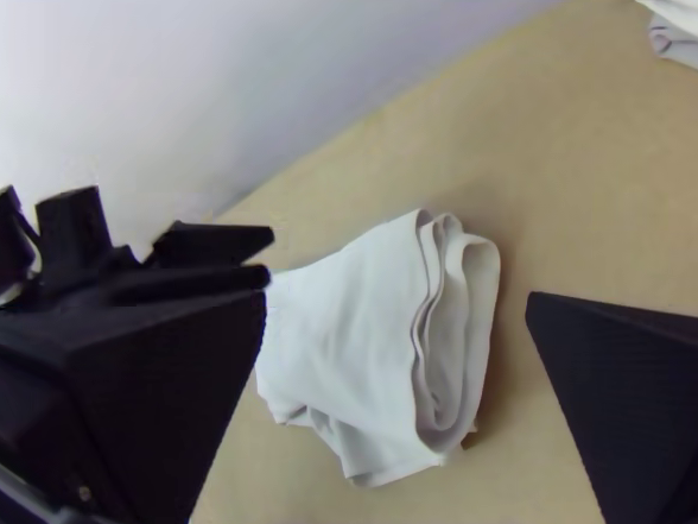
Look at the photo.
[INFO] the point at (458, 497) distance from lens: 11.3 inches
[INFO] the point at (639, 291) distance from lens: 8.4 inches
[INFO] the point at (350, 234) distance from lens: 17.7 inches
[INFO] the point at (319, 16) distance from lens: 16.7 inches
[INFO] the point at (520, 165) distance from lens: 11.8 inches
